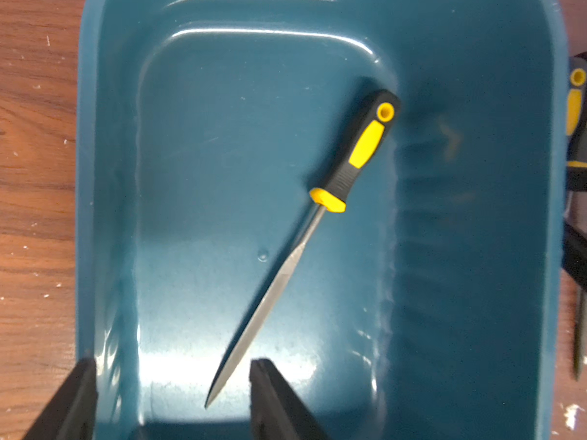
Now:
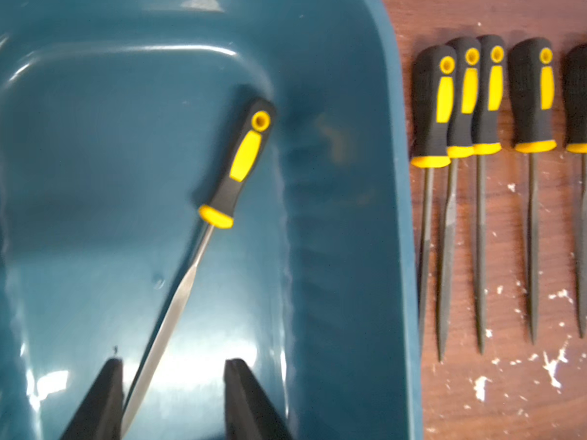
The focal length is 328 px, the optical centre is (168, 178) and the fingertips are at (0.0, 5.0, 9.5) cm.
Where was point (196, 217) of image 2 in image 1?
[307, 200]
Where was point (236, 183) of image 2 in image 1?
[353, 170]
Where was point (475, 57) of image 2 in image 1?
out of view
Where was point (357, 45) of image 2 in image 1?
[517, 45]
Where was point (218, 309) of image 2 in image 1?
[317, 292]
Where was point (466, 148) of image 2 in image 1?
out of view
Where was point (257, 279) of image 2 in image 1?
[358, 267]
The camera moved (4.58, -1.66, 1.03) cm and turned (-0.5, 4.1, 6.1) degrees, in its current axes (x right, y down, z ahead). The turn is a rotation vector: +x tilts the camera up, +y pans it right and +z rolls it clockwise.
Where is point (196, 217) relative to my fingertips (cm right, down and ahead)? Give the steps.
Same point in image 1: (307, 200)
Lens distortion: small
Without the rotation = (307, 200) rotated by (0.5, -4.1, -6.1) degrees = (281, 183)
Disparity in x = 281 - 196 = 85 px
Pixels from centre = 281 - 168 = 113 px
Depth = (focal length × move right - pixels from centre × move ahead) / disparity = (328 × 4.58 - 113 × 1.03) / 85 = (1502.24 - 116.39) / 85 = 1385.85 / 85 = 16.3 cm
Right of the camera = (x - centre x) × depth / focal length = (196 - 168) × 16.3 / 328 = 1.4 cm
Down from the camera = (y - centre y) × depth / focal length = (217 - 178) × 16.3 / 328 = 1.9 cm
From the fingertips = (right, down, depth) - fingertips = (1.4, 1.9, 16.3) - (0.0, 5.0, 9.5) = (1.4, -3.1, 6.8) cm
If I closed now, would that point be between the fingertips? no
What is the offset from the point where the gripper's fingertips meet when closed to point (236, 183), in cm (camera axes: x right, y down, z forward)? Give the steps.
Same point in image 1: (353, 170)
Lens distortion: small
Without the rotation = (353, 170) rotated by (0.5, -4.1, -6.1) degrees = (321, 150)
Disparity in x = 321 - 236 = 85 px
Pixels from centre = 321 - 168 = 153 px
Depth = (focal length × move right - pixels from centre × move ahead) / disparity = (328 × 4.58 - 153 × 1.03) / 85 = (1502.24 - 157.59) / 85 = 1344.65 / 85 = 15.8 cm
Right of the camera = (x - centre x) × depth / focal length = (236 - 168) × 15.8 / 328 = 3.3 cm
Down from the camera = (y - centre y) × depth / focal length = (183 - 178) × 15.8 / 328 = 0.2 cm
From the fingertips = (right, down, depth) - fingertips = (3.3, 0.2, 15.8) - (0.0, 5.0, 9.5) = (3.3, -4.8, 6.3) cm
If I closed now, would that point be between the fingertips? no
